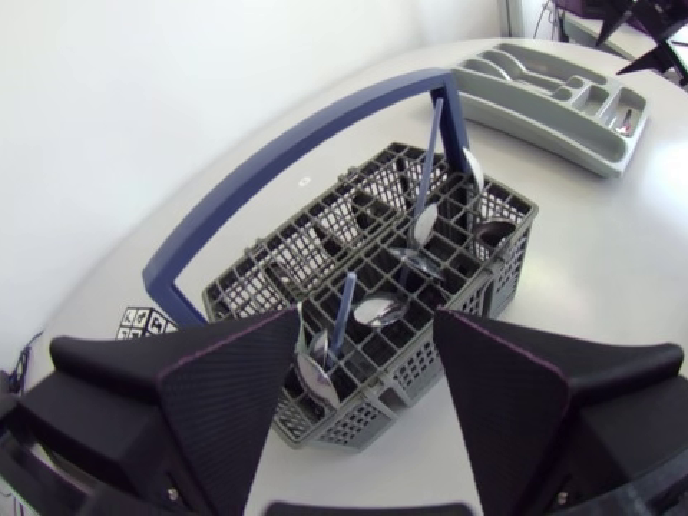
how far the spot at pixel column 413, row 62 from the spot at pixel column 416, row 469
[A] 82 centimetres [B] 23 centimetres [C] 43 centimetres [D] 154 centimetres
[A]
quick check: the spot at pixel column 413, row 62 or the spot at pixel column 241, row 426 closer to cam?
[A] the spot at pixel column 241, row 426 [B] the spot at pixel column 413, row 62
[A]
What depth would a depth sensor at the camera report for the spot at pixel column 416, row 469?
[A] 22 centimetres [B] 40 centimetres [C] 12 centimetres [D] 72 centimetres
[A]
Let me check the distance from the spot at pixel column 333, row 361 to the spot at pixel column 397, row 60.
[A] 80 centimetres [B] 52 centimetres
[A]
